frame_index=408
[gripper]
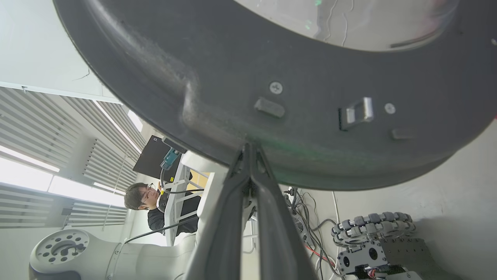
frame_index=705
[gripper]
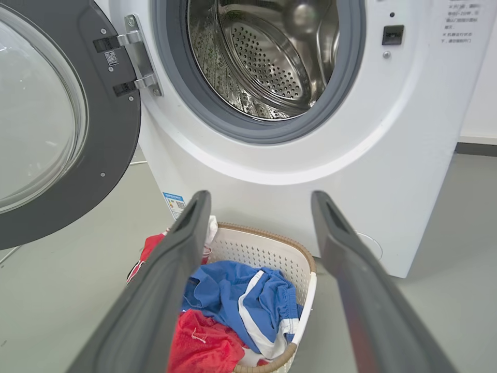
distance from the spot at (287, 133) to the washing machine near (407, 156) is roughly 18.9 cm
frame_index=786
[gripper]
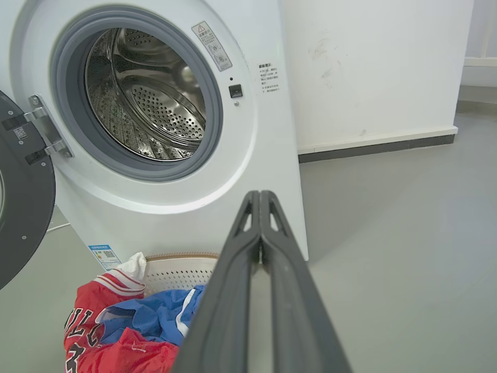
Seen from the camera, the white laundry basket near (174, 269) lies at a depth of 63.6 cm.
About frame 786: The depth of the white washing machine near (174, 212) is 61.8 cm.
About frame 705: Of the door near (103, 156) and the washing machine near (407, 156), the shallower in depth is the washing machine.
